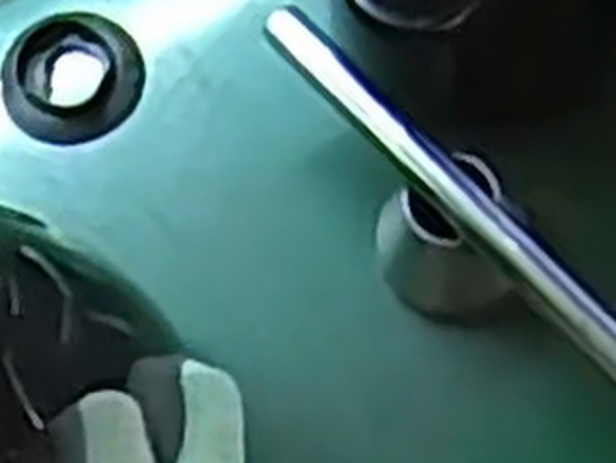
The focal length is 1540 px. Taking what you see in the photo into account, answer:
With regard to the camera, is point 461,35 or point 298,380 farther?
point 298,380

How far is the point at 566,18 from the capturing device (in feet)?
1.891

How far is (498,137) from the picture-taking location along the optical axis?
63.9 centimetres

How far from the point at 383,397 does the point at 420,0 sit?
0.171 meters

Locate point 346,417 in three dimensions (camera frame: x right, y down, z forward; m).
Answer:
(0.016, 0.078, 0.648)

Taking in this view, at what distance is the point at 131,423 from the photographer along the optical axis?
431 mm

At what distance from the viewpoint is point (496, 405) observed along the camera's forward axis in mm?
634

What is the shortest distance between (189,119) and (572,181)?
166 mm

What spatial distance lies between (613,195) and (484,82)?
0.076 meters

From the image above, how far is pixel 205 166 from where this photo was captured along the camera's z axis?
0.666 metres

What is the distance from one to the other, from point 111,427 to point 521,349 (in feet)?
0.830

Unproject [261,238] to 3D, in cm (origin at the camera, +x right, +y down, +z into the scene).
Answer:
(-2.0, 0.3, 66.1)

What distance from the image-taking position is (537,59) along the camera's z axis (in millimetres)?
608

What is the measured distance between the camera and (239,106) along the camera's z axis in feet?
2.179

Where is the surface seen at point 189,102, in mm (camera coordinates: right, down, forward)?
(-51, -56, 668)

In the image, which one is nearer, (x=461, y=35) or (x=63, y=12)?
(x=461, y=35)

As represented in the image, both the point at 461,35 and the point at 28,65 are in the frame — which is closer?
the point at 461,35

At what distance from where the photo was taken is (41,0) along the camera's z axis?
67.7 cm

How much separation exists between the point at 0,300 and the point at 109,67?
0.244 metres

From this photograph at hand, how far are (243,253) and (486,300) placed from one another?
108mm

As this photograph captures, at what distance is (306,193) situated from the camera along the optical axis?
2.158 feet
